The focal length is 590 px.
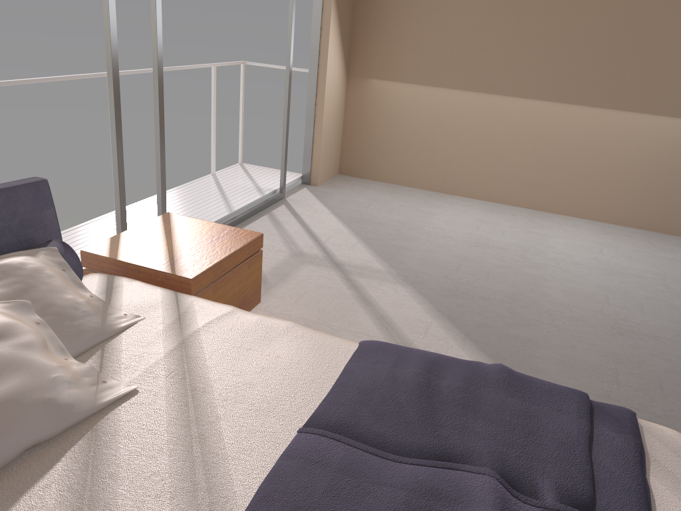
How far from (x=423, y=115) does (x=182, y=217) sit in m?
3.44

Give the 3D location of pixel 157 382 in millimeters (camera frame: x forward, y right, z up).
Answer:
(1719, -532, -371)

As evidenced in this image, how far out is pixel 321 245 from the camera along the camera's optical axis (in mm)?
4384

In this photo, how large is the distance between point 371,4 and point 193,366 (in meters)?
4.76

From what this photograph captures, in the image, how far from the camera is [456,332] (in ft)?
10.9

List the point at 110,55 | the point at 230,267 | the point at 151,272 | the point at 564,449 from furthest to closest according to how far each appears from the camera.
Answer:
the point at 110,55 > the point at 230,267 > the point at 151,272 > the point at 564,449

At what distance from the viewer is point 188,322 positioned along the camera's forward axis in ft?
6.74

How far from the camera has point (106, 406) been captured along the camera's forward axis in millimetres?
1602

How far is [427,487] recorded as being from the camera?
138cm

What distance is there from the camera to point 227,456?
146 cm

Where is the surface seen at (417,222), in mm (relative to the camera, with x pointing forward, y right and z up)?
(5070, 666, 283)

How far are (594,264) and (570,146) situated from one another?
142 cm

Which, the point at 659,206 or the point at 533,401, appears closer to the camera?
the point at 533,401

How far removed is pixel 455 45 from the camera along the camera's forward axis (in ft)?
18.0

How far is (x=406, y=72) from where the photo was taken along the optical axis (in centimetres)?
573

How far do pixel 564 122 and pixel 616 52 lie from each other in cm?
70

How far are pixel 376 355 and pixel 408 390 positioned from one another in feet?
0.74

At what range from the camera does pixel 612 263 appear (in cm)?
458

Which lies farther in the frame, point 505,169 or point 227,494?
point 505,169

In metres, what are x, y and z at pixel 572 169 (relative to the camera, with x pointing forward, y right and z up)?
(5.49, 2.16, 0.80)

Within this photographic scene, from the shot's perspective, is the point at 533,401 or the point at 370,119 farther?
the point at 370,119

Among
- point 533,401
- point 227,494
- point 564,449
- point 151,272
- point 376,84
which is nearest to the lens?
point 227,494

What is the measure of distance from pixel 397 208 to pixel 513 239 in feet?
3.54
